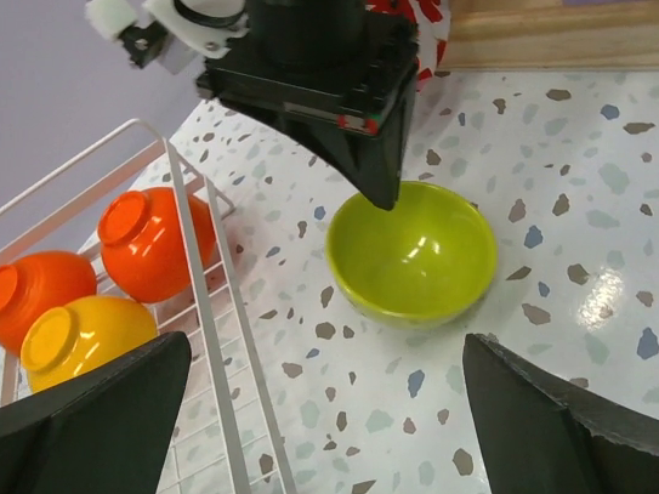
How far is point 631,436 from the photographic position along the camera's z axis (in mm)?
70

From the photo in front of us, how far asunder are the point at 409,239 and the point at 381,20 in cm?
16.0

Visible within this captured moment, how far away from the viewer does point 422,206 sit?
34.4 cm

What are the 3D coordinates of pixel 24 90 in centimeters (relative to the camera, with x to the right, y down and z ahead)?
(-33.6, -17.2, 54.1)

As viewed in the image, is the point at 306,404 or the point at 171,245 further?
the point at 171,245

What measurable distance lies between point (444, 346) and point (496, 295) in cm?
5.2

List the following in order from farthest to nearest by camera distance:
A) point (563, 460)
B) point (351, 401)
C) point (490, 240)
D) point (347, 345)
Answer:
1. point (347, 345)
2. point (351, 401)
3. point (490, 240)
4. point (563, 460)

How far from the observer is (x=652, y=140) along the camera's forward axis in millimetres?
331

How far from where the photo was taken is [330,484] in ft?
1.037

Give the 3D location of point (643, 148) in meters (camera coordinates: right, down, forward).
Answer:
(0.226, -0.071, 0.331)

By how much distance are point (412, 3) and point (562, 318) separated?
26.2 centimetres

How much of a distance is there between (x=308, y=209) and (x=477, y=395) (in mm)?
339

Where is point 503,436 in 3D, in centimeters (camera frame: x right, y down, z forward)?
(4.2, 4.5, 10.9)

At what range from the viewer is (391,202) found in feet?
0.968

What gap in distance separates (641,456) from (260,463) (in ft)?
1.091

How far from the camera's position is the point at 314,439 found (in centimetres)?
33.7

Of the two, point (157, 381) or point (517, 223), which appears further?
point (517, 223)

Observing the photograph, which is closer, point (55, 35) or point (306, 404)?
point (306, 404)

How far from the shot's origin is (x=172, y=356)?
13.6 centimetres

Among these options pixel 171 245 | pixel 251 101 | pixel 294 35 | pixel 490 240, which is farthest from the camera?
pixel 171 245

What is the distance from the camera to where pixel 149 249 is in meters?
0.391

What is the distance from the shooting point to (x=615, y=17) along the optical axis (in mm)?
337

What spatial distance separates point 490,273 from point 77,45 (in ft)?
1.737
